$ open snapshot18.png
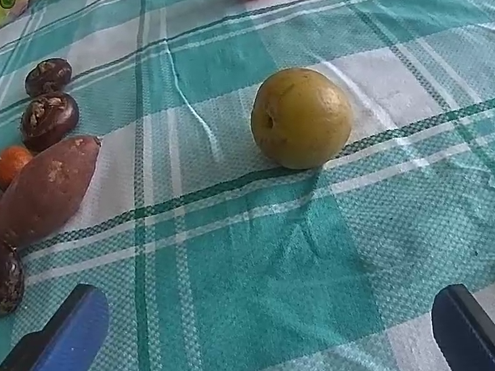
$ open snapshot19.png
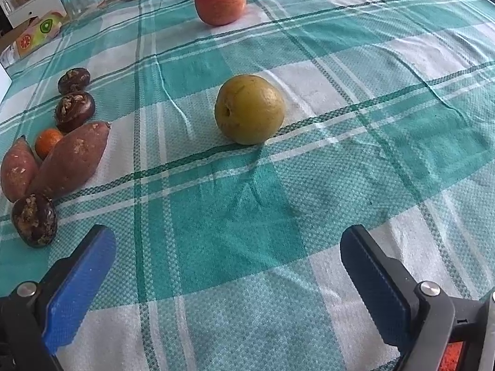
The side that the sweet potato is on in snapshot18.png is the left.
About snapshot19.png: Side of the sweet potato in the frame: left.
